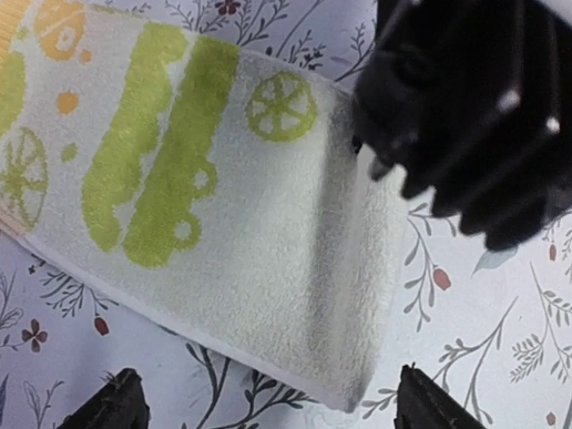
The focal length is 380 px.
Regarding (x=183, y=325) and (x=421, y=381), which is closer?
(x=421, y=381)

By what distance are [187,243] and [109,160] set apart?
0.049m

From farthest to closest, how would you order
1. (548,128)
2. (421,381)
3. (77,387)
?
1. (77,387)
2. (421,381)
3. (548,128)

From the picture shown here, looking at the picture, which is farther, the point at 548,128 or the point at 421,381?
the point at 421,381

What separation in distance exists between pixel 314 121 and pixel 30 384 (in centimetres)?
17.6

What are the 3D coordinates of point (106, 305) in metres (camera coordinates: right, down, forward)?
(-0.075, 0.039, 0.145)

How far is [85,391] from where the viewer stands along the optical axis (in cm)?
13.6

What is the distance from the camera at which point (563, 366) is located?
15.0 centimetres

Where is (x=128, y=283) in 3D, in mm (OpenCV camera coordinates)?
(-62, 28, 139)

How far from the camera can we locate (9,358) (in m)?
0.135

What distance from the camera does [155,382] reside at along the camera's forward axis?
0.459ft

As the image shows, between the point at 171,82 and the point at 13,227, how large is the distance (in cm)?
9.7

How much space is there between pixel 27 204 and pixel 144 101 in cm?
7.1

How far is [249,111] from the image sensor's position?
6.10 inches

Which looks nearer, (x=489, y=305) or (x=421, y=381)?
(x=421, y=381)

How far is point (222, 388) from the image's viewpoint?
14.1cm

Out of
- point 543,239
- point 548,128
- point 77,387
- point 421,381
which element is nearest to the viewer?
point 548,128

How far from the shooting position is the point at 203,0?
0.182 metres

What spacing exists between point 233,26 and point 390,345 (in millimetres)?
171

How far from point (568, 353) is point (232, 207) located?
185 mm

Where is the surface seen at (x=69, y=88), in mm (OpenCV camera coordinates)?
(-99, -58, 147)

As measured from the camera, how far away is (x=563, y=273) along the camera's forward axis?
16.1 cm

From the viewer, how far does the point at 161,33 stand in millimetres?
153
